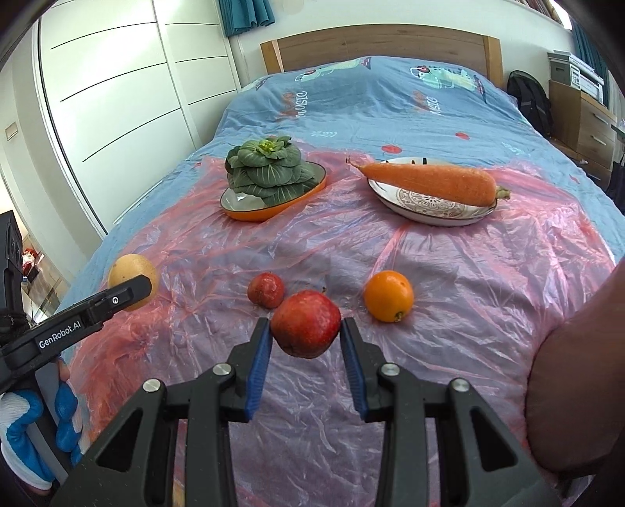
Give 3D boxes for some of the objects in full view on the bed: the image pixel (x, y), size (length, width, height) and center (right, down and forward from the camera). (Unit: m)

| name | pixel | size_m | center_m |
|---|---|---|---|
| orange fruit | [388, 296] | [0.034, 0.034, 0.022] | [0.060, 0.035, 0.178] |

